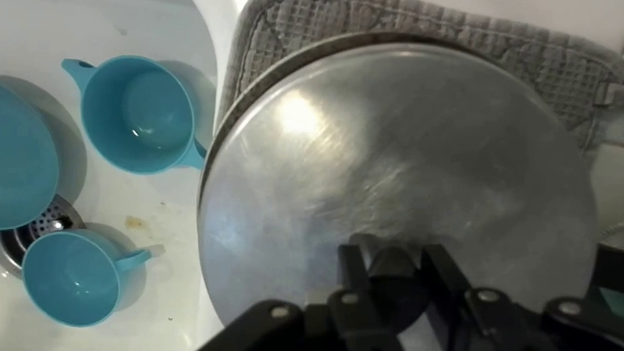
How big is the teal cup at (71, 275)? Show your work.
True size ≈ 10.2 cm
Opposite edges: (23, 259), (121, 292)
Size in pixels = √((121 - 23)² + (292 - 259)²) = 103 px
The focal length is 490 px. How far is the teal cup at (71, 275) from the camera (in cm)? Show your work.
Distance = focal length × true size / size in pixels = 490 × 10.2 / 103 = 48.5 cm
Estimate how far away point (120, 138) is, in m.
0.443
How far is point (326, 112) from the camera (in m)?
0.167
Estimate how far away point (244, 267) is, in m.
0.183
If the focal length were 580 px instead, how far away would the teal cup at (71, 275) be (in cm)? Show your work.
Distance = focal length × true size / size in pixels = 580 × 10.2 / 103 = 57.4 cm
